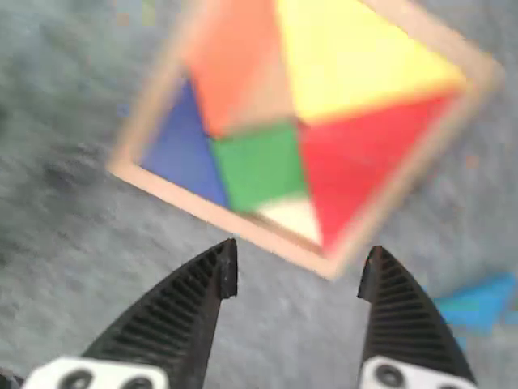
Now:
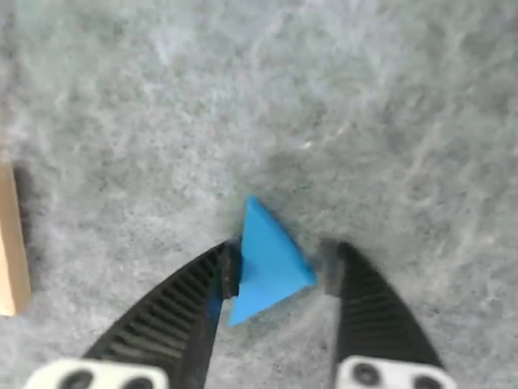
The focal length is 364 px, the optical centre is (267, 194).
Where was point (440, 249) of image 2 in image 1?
out of view
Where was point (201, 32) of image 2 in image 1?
out of view
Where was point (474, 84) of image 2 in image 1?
out of view
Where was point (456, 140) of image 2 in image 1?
out of view
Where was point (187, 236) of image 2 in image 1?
[452, 263]
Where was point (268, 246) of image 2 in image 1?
[502, 282]
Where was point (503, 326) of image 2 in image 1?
out of view
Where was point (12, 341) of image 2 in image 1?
[290, 299]
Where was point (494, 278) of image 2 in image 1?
out of view
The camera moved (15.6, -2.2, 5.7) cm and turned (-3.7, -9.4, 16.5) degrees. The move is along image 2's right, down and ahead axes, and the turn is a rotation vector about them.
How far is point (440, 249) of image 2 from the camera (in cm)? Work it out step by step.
Match in image 1: out of view, so can't triangulate
Depth ≈ 11.5 cm
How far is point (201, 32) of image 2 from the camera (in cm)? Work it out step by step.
Match in image 1: out of view, so can't triangulate
Depth ≈ 9.0 cm
